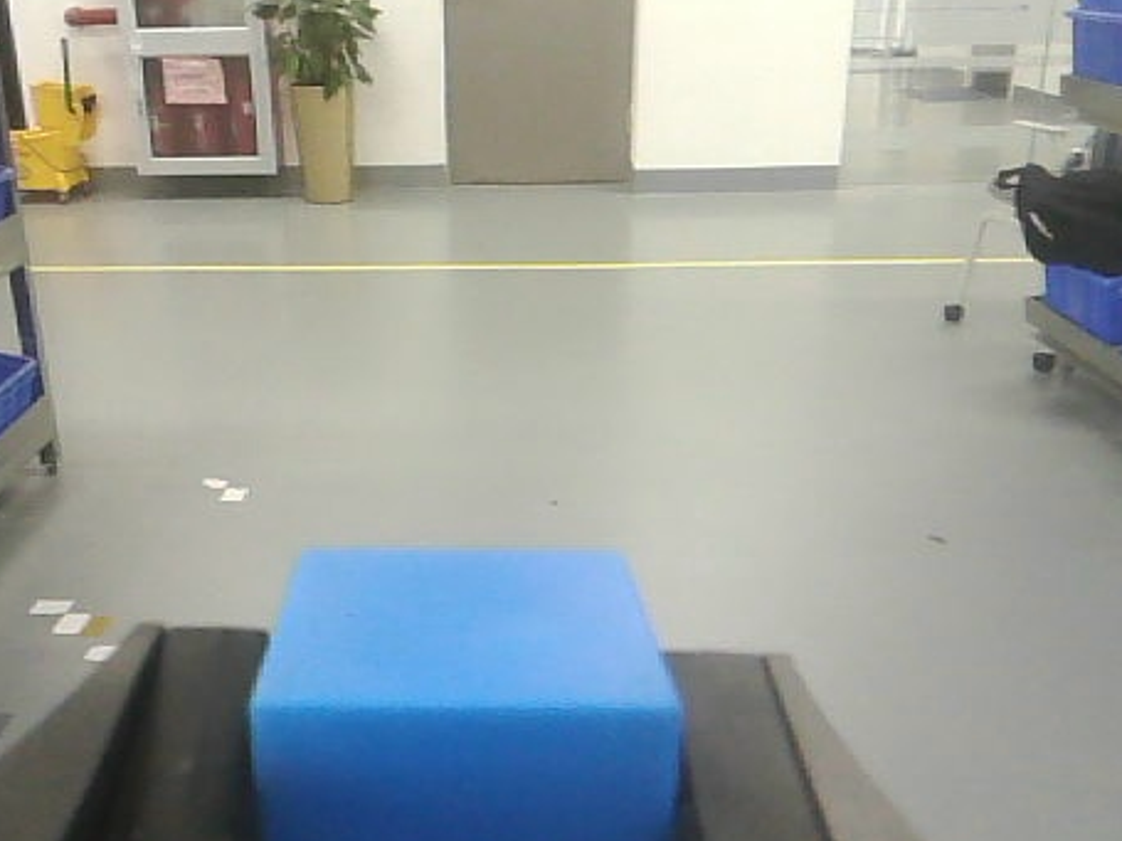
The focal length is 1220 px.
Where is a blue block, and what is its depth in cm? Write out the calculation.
Location: (467, 716)
Opposite edges: (262, 802), (674, 802)
Span in the image = 674 − 262 = 412 px
Actual span ≈ 3.1 cm
Distance = focal length × actual span ÷ span in the image = 1220 × 3.1 ÷ 412 = 9.2 cm
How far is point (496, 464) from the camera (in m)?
2.645
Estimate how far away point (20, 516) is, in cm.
248.4
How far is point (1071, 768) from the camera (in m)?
1.626
